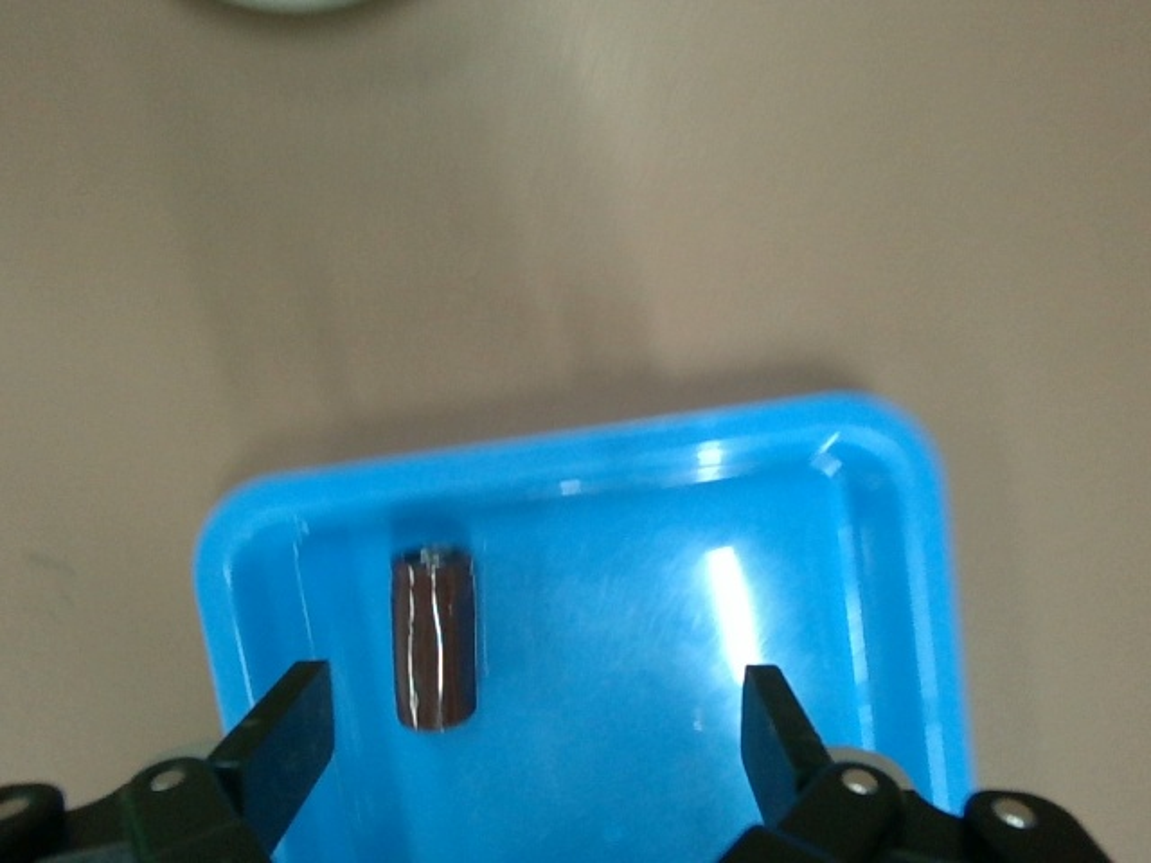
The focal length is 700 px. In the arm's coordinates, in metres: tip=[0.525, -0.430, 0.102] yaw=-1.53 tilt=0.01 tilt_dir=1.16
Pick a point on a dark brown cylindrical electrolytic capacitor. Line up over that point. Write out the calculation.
Dark brown cylindrical electrolytic capacitor: at (434, 588)
Going straight down, the gripper lands at: (557, 578)
Error right in the image ≈ -0.042 m
Error up in the image ≈ 0.004 m
Image right, in the arm's axes = (cos(yaw), sin(yaw)) = (cos(-1.53), sin(-1.53)) = (0.041, -0.999)
Image up, in the arm's axes = (-sin(yaw), cos(yaw)) = (0.999, 0.041)
Move = error right × image right + error up × image up = -0.042 × (0.041, -0.999) + 0.004 × (0.999, 0.041) = (0.002, 0.042) m
New position = tip + move = (0.525, -0.430) + (0.002, 0.042) = (0.527, -0.388) m
Length of the move = √(0.002² + 0.042²) = 0.042 m
Lined up to begin with (within 0.02 m)? 0.042 ≥ 0.02, so no
